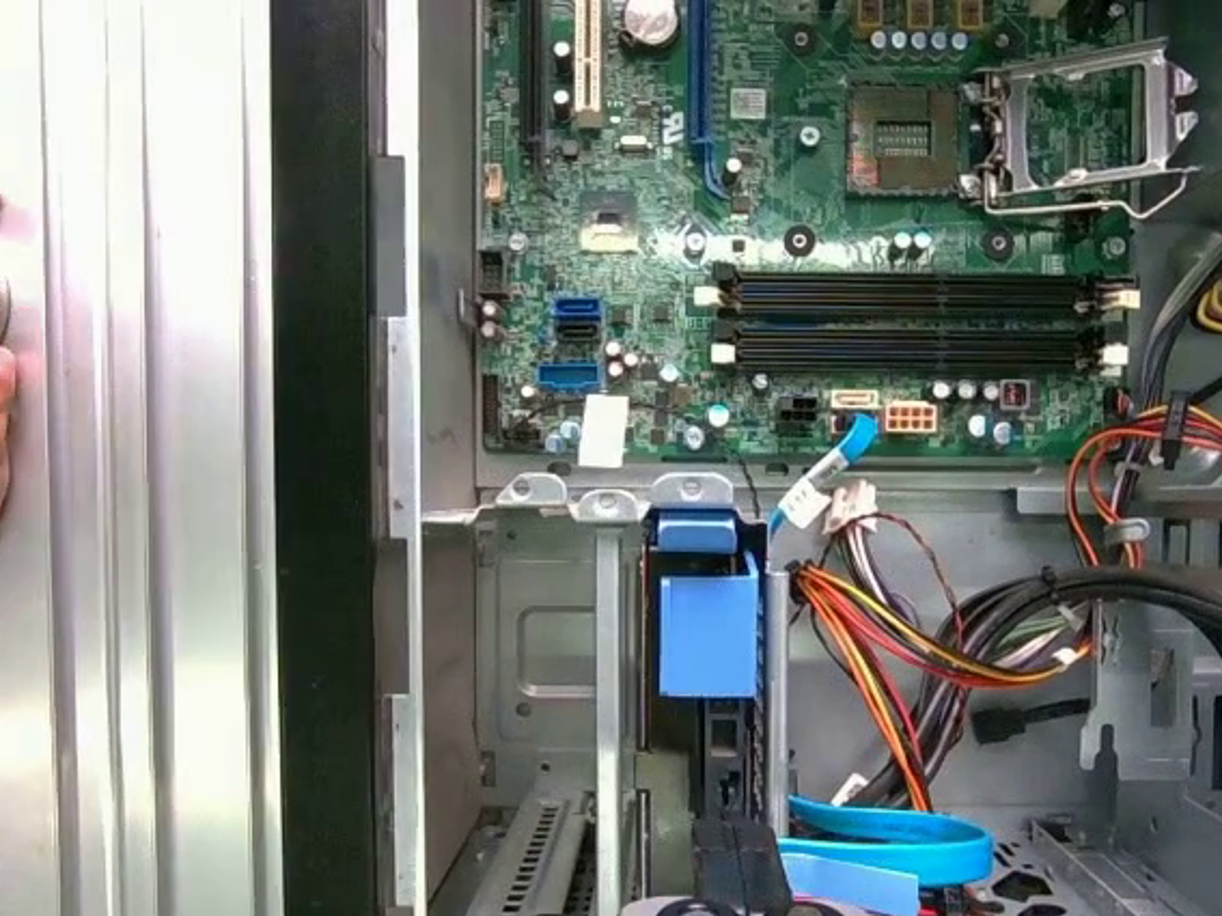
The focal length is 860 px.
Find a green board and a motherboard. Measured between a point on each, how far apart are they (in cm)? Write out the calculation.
Green board: at (772, 91), depth ~ 31.8 cm
Motherboard: at (740, 236), depth ~ 32.0 cm
Offset in the image plane ~ 5.6 cm
Depth offset = 32.0 - 31.8 = 0.2 cm
Distance = sqrt(offset in the image plane**2 + depth offset**2) = sqrt(5.6**2 + 0.2**2) = 5.6 cm
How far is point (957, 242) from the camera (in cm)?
32.0
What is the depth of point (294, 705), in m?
0.17
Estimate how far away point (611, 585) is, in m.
0.19
